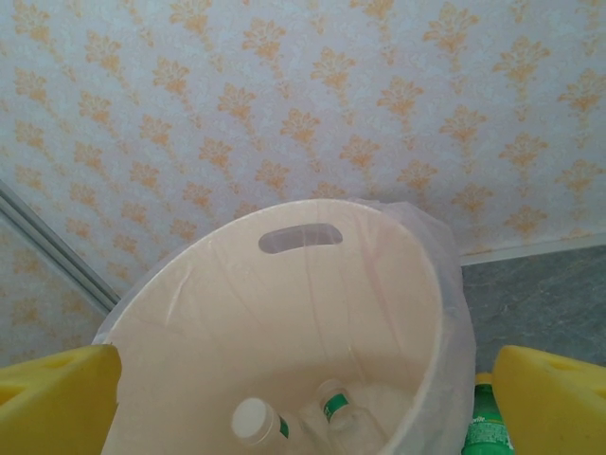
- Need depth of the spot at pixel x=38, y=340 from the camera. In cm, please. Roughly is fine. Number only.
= 70
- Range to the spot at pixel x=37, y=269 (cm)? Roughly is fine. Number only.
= 72
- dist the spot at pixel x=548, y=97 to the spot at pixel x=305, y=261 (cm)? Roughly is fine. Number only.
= 37
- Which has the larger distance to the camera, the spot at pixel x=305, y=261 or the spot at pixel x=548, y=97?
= spot at pixel x=548, y=97
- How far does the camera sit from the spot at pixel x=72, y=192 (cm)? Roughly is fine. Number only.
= 67
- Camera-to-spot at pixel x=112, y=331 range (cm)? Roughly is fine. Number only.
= 30
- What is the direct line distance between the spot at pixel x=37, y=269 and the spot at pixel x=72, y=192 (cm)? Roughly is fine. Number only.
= 19
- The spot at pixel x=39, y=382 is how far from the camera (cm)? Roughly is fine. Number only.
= 7
